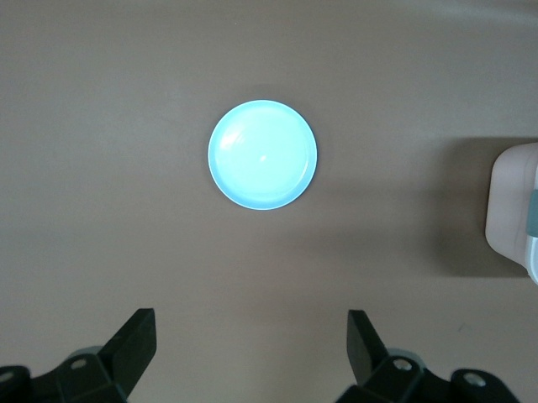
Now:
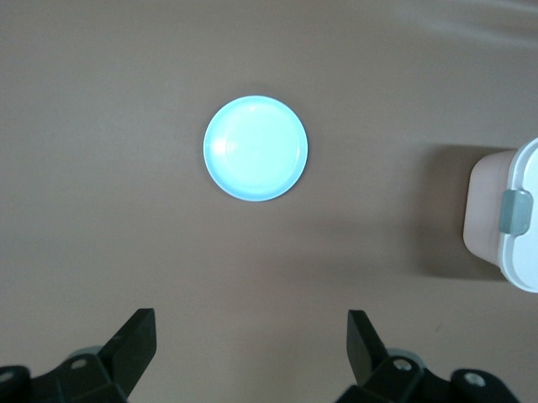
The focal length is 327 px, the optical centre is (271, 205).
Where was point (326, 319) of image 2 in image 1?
[344, 323]
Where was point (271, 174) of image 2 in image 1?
[280, 180]
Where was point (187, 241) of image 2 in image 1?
[198, 252]
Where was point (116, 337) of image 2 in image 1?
on the gripper
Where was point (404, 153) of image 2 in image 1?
[420, 149]
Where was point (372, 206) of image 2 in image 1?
[388, 206]
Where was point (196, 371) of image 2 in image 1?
[216, 378]
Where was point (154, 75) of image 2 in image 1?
[152, 85]
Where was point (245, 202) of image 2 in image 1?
[255, 210]
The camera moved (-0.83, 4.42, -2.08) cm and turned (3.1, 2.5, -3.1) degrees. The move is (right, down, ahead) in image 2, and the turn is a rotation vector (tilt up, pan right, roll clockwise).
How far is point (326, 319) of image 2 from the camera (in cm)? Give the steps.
Match in image 1: (344, 323)
Lens distortion: small
Without the rotation = (344, 323) rotated by (-3.1, -2.5, 3.1) degrees = (324, 346)
Parallax in y = 346 − 319 = 27 px
Pixels from centre = 346 − 205 = 141 px
Depth = (focal length × move down − pixels from centre × move ahead) / parallax = (327 × 4.42 − 141 × (-2.08)) / 27 = (1445.34 − (-293.28)) / 27 = 1738.62 / 27 = 64.4 cm
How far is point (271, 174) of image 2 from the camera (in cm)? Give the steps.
Match in image 1: (280, 180)
Lens distortion: small
Without the rotation = (280, 180) rotated by (-3.1, -2.5, 3.1) degrees = (267, 198)
Parallax in y = 198 − 174 = 24 px
Pixels from centre = 198 − 205 = -7 px
Depth = (focal length × move down − pixels from centre × move ahead) / parallax = (327 × 4.42 − (-7) × (-2.08)) / 24 = (1445.34 − 14.56) / 24 = 1430.78 / 24 = 59.6 cm
